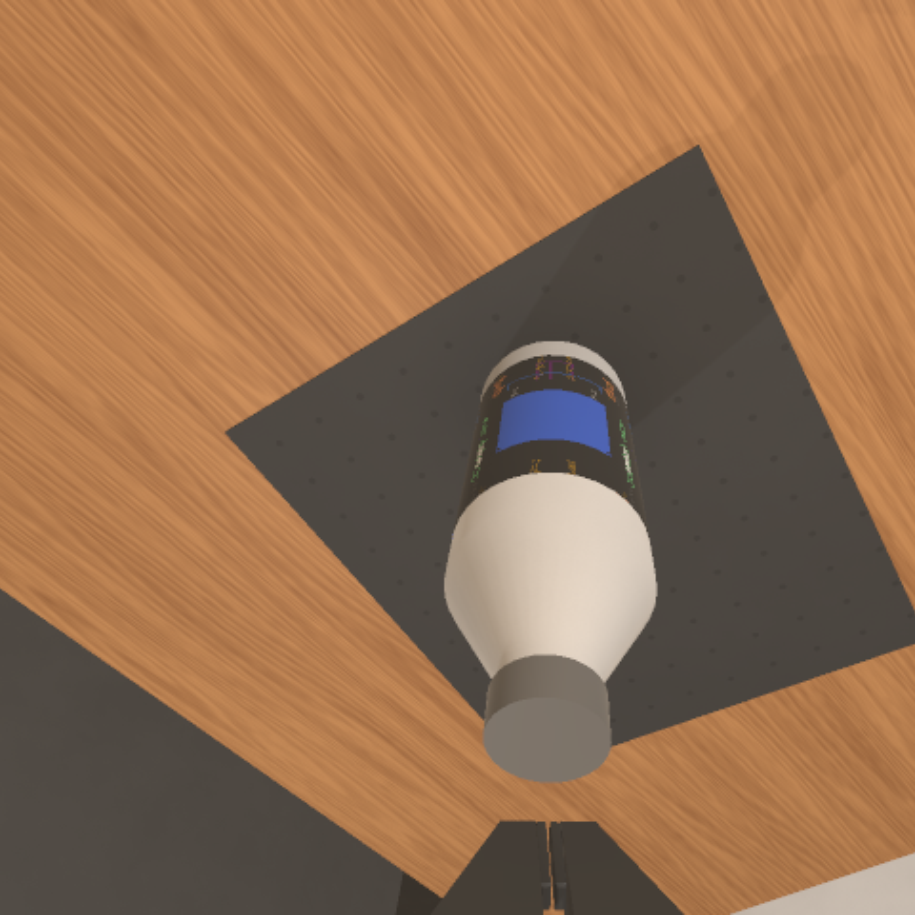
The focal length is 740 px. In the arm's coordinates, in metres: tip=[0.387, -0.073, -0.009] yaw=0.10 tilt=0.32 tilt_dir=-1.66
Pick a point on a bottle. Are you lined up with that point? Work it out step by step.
Bottle: pixel (549, 557)
Going straight down, the gripper lands at: (549, 725)
Offset right in the picture ≈ -0.001 m
Offset up in the picture ≈ 0.018 m
Picture right, in the arm's axes = (cos(yaw), sin(yaw)) = (cos(0.10), sin(0.10)) = (0.995, 0.100)
Picture up, in the arm's axes = (-sin(yaw), cos(yaw)) = (-0.100, 0.995)
Move = offset right × picture right + offset up × picture up = -0.001 × (0.995, 0.100) + 0.018 × (-0.100, 0.995) = (-0.003, 0.018) m
Goal = tip + move = (0.387, -0.073) + (-0.003, 0.018) = (0.384, -0.055) m
Length of the move = √((-0.003)² + 0.018²) = 0.018 m
Lined up (within 0.02 m)? 0.018 < 0.02, so yes
